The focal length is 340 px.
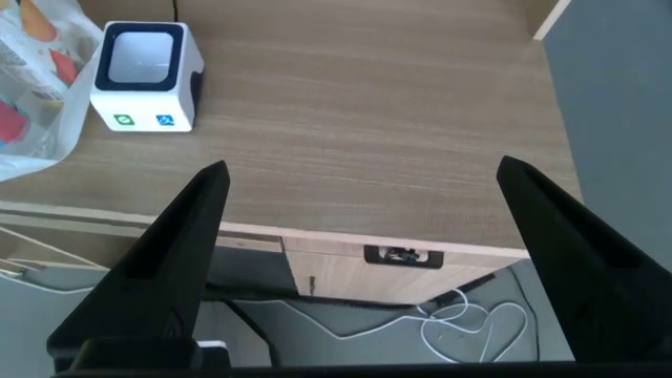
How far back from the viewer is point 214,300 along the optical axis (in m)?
0.98

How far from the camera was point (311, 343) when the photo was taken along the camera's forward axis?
1.09 metres

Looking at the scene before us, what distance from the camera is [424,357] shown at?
3.597 feet

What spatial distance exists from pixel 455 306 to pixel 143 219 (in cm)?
107.0

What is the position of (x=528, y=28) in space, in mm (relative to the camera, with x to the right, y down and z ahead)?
(308, -255, 544)

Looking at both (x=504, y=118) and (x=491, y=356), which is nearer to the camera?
(x=504, y=118)

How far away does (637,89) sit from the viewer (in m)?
1.53

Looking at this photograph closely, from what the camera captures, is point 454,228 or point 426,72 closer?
point 454,228

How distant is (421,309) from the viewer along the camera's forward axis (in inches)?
45.61

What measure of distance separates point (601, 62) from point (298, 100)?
5.848 ft

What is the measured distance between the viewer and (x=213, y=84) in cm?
44.9

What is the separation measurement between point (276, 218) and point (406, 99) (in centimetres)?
24.0

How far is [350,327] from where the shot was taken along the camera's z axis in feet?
3.68

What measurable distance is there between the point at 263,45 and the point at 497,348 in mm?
1153

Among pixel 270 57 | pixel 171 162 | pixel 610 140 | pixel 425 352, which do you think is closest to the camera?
pixel 171 162

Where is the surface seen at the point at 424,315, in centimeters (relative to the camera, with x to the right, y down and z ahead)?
(29.8, 42.5, 115.1)

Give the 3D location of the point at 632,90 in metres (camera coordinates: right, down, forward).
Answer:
(1.325, -0.438, 1.523)

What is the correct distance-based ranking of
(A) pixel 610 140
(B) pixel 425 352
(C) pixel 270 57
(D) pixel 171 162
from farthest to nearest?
1. (A) pixel 610 140
2. (B) pixel 425 352
3. (C) pixel 270 57
4. (D) pixel 171 162

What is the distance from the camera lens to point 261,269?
1.02 metres

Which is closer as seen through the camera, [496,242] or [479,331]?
[496,242]

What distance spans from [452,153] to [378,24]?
0.24 meters

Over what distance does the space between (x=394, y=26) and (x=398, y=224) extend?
0.32 m

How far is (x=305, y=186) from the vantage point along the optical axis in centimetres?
39.9
